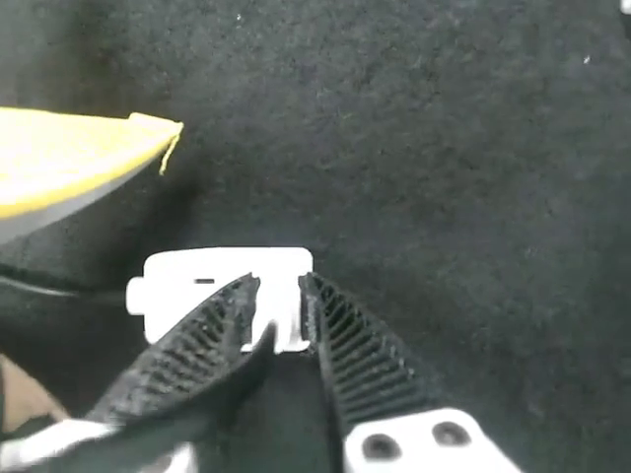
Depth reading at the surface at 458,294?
5.5 inches.
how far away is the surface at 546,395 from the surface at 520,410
0.4 inches.
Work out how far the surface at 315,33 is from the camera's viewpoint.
5.4 inches.
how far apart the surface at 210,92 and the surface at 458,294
4.0 inches.
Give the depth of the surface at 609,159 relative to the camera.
5.2 inches.
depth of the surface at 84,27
5.7 inches.
